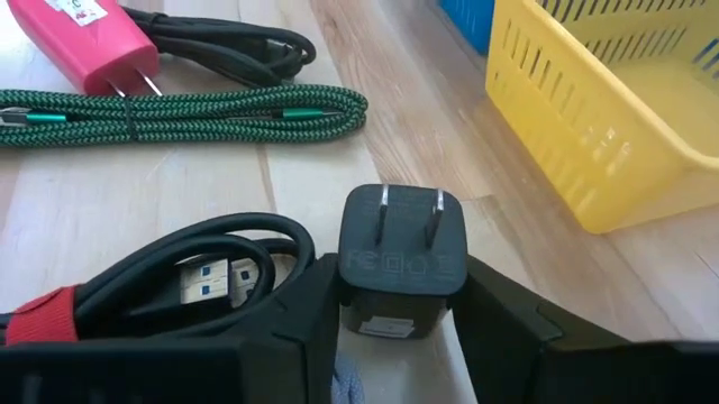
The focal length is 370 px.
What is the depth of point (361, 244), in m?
0.092
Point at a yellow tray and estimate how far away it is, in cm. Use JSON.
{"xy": [584, 101], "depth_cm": 12.7}
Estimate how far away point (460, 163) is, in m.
0.167
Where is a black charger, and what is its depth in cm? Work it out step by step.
Location: (402, 253)
Edge pixels: (338, 262), (466, 262)
Size in pixels = 466 - 338 = 128 px
Physical size ≈ 3.2 cm
Depth = focal length · physical size / size in pixels = 370 · 3.2 / 128 = 9.2 cm
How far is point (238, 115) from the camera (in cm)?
15.9
